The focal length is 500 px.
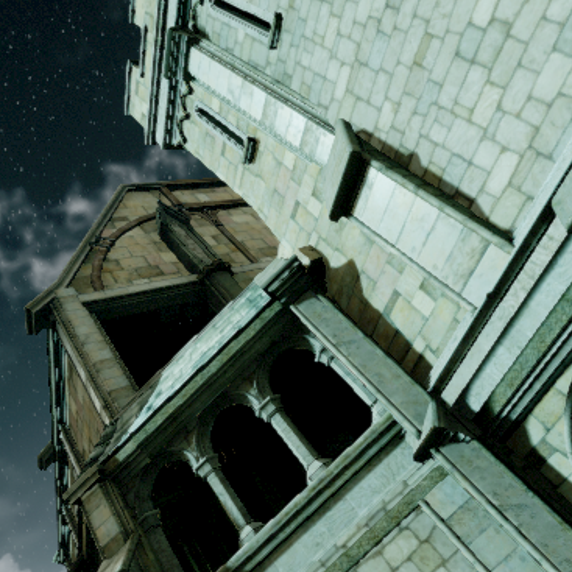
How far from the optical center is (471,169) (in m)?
5.77

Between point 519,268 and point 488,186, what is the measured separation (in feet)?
3.47

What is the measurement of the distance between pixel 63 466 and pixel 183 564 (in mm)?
4981

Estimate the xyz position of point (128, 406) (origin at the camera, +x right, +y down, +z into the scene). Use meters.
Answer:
(-3.15, 2.41, 9.66)

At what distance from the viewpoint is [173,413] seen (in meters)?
7.98

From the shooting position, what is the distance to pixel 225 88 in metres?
9.37

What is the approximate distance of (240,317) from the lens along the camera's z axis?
352 inches

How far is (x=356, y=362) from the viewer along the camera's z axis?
6772mm

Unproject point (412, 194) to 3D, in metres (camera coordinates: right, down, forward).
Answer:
(1.46, -1.06, 6.01)

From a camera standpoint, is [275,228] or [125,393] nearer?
[275,228]

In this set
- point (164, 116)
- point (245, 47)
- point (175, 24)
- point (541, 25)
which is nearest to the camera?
point (541, 25)

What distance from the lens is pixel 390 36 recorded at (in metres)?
6.52

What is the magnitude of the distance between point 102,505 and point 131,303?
635 centimetres

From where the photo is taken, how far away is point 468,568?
5.58 meters

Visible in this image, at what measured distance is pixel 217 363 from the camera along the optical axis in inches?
317

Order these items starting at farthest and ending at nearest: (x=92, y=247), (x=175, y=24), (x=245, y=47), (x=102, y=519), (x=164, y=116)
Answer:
(x=92, y=247) > (x=164, y=116) > (x=175, y=24) > (x=245, y=47) > (x=102, y=519)

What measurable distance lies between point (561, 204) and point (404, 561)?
14.2 feet

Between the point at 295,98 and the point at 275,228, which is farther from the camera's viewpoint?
the point at 275,228

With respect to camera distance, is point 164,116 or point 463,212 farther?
point 164,116

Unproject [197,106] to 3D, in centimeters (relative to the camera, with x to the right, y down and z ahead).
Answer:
(-191, -375, 1075)

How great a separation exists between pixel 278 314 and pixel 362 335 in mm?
1707

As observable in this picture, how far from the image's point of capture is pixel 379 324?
7271mm

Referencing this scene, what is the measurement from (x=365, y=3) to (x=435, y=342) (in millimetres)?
4501
